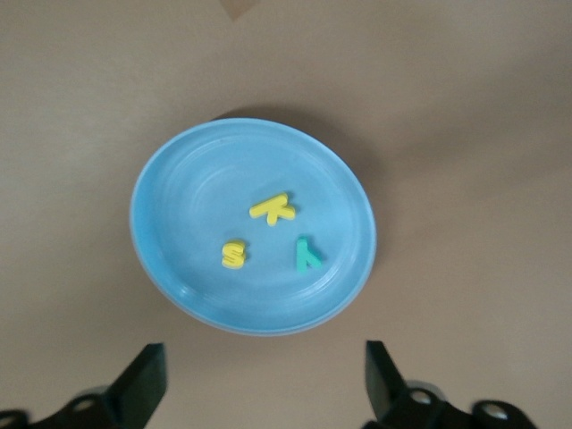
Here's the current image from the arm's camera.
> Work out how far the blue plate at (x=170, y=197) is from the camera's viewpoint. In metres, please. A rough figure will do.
Roughly 0.28 m.
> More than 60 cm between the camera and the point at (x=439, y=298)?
No.
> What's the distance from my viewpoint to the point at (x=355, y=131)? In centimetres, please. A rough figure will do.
That's 26 cm.
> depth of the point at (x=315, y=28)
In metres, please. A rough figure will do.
Depth: 0.23 m.
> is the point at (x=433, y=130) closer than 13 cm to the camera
No.
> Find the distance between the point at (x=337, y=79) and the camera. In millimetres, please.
About 241 mm from the camera.
